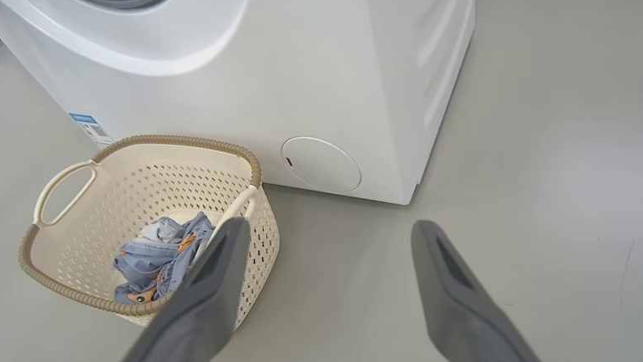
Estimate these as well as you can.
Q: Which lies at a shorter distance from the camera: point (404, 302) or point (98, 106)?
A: point (404, 302)
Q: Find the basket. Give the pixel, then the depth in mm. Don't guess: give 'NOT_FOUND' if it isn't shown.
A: (150, 188), 610 mm
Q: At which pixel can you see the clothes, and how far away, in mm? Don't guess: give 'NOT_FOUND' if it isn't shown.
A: (159, 261), 500 mm
